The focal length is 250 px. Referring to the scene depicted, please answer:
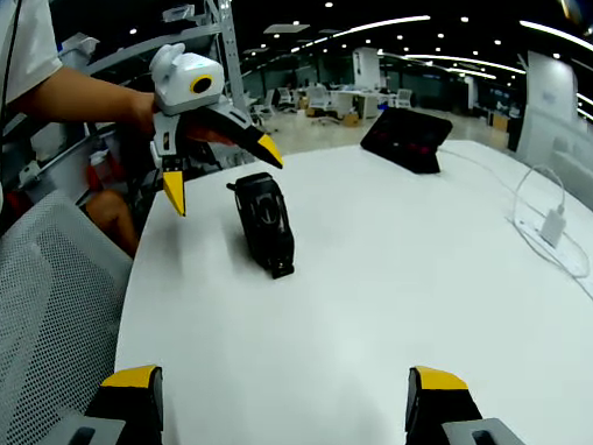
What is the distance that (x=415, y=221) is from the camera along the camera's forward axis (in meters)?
0.314

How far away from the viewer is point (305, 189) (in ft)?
1.376

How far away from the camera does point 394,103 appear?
4.138 meters

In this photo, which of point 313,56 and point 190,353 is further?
point 313,56

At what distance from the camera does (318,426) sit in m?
0.120

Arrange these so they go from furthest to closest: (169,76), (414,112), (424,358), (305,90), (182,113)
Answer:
(305,90)
(414,112)
(182,113)
(169,76)
(424,358)

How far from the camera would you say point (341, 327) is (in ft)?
0.620

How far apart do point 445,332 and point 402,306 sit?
0.048 meters

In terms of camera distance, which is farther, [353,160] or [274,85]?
[274,85]

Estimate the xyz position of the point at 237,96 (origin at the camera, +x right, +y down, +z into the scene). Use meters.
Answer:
(-0.225, -0.505, 0.863)

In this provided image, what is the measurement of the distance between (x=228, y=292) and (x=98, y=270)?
0.638ft

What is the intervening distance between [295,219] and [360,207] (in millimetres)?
98

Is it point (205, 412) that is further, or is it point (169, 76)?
point (169, 76)

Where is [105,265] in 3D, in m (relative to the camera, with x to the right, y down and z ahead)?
(-0.260, 0.051, 0.258)

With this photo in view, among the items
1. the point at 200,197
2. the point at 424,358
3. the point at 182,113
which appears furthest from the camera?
the point at 200,197

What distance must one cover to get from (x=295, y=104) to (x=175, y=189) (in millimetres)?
5275

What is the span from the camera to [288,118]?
4748 millimetres

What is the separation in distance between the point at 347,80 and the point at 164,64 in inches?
235.04

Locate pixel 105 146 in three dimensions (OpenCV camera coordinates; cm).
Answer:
(-91.3, -40.4, 89.3)

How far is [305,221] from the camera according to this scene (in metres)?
0.330

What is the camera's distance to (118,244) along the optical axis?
82.2 centimetres

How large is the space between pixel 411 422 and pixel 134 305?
0.907 feet

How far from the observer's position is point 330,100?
174.32 inches
